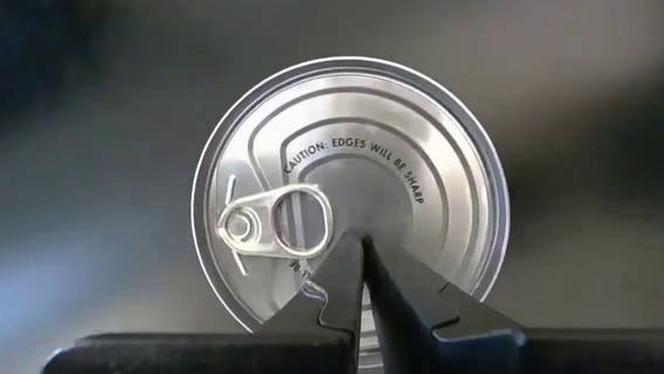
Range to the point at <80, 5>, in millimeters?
Its depth is about 105 mm.
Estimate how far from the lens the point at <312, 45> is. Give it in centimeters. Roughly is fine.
11 cm.
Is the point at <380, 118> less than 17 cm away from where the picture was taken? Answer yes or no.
Yes.
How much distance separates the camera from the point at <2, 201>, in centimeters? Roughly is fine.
11 cm.
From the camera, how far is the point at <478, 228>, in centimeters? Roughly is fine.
Close to 11 cm.
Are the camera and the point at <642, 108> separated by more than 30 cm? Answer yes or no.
No.
